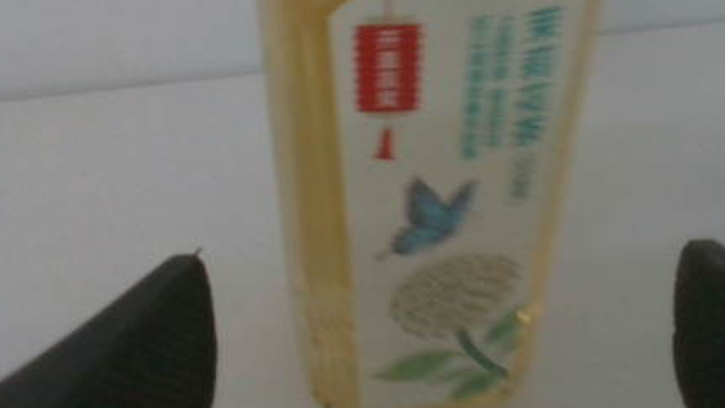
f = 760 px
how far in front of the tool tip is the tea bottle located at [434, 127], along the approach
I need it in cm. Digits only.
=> 2.3
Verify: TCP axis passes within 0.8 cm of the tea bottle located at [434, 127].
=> no
